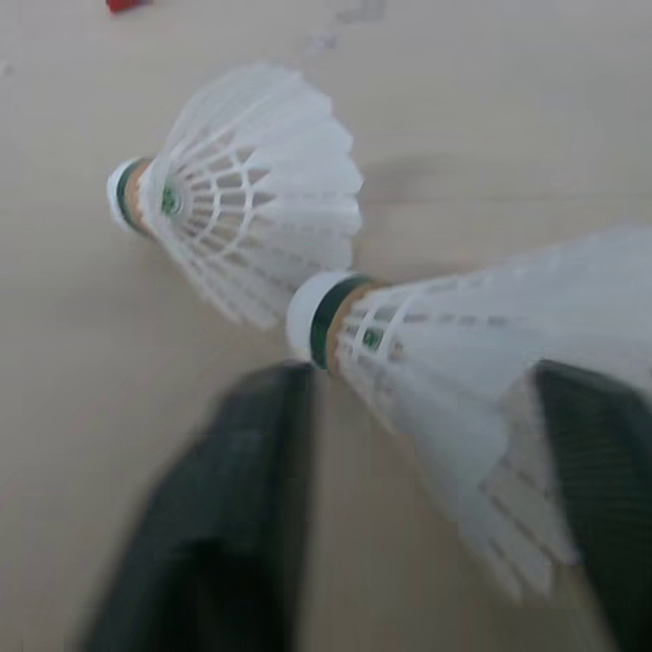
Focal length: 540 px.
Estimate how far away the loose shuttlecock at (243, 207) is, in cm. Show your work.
Actual size ≈ 6.4 cm
Edges: (179, 267), (338, 120)
Size in pixels = √((338 - 179)² + (267 - 120)²) = 217 px
Depth = focal length × actual size / size in pixels = 540 × 6.4 / 217 = 15.9 cm
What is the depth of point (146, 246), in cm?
17.0
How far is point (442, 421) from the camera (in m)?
0.097
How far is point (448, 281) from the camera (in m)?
0.127
